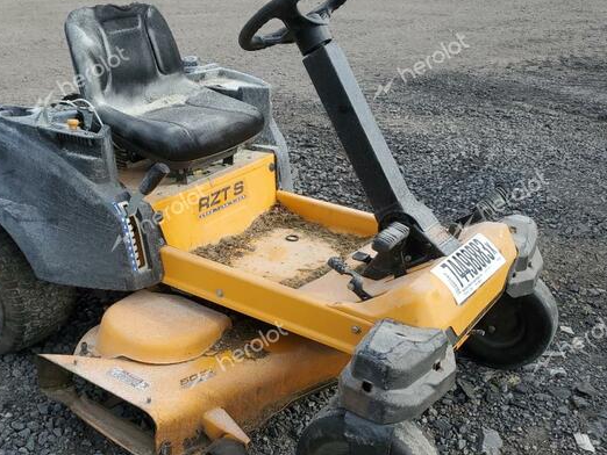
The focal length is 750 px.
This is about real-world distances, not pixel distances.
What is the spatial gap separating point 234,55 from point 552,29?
4.87 meters

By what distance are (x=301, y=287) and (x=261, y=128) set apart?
35.7 inches

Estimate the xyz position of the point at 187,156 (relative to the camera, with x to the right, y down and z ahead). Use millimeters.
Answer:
(-471, -291, 3042)

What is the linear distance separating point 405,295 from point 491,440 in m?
0.87

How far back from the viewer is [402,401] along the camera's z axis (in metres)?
2.18

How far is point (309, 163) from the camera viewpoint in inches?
218

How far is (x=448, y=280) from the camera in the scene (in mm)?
2546

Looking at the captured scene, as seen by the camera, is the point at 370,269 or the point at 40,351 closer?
the point at 370,269

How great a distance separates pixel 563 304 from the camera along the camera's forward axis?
3.93m

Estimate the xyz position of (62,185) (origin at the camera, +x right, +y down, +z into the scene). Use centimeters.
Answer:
(-94, -17, 287)

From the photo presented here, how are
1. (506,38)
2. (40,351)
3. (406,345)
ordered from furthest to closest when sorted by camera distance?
(506,38)
(40,351)
(406,345)

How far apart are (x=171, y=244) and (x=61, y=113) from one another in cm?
69

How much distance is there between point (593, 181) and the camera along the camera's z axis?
18.3 ft

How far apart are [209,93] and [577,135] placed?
4.01 meters

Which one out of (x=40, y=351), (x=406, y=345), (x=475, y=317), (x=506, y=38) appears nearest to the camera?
(x=406, y=345)

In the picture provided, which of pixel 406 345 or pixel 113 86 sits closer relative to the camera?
pixel 406 345

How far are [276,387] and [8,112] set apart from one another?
169cm

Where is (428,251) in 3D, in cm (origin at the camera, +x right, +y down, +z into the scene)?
(44, 9, 268)

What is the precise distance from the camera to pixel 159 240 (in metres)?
2.96

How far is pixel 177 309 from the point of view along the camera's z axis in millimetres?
2889

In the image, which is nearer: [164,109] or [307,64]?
[307,64]

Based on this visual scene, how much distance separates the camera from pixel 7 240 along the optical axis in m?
3.14

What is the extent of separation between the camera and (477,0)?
13896mm
